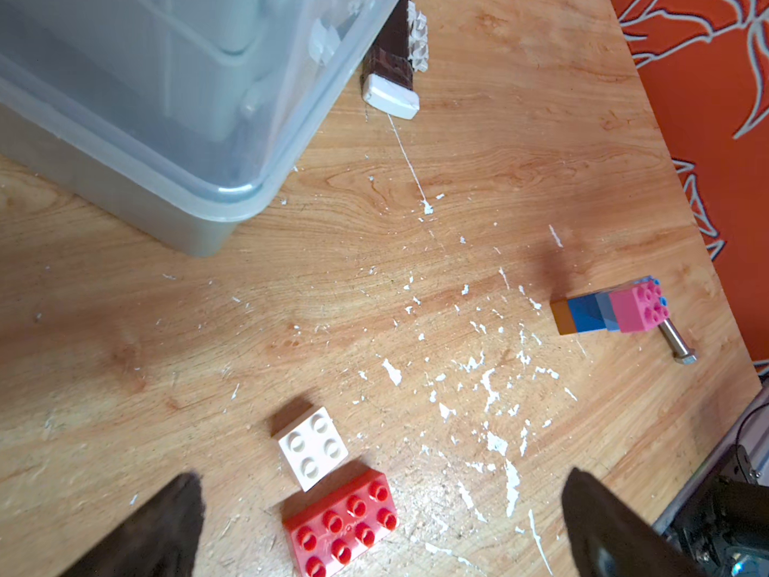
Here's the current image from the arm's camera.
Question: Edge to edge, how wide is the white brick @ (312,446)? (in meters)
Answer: I'd put it at 0.033 m.

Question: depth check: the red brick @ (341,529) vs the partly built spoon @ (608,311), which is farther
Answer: The partly built spoon, I'd say.

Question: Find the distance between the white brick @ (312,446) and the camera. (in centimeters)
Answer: 21.6 cm or so.

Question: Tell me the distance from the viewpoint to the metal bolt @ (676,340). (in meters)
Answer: Its depth is about 0.459 m.

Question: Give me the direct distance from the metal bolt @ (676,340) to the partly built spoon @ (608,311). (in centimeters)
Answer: Around 24.1 cm.

